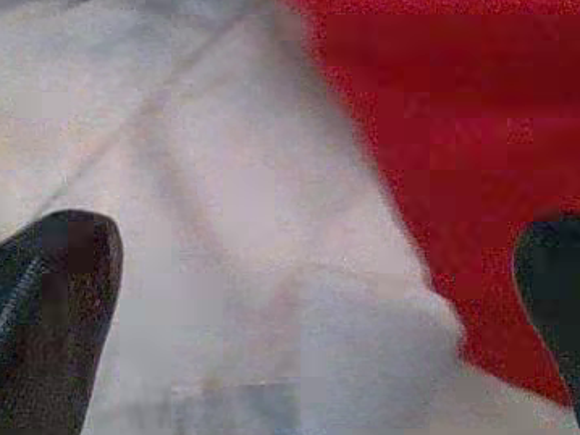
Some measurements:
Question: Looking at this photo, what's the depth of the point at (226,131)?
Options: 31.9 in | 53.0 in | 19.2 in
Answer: 31.9 in

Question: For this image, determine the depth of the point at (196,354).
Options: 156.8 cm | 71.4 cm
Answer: 71.4 cm

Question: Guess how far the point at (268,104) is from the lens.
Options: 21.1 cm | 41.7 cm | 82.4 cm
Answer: 82.4 cm

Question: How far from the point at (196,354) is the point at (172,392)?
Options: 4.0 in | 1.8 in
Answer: 1.8 in

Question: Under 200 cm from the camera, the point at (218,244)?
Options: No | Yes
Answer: Yes

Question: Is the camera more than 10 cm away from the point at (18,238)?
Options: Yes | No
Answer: No

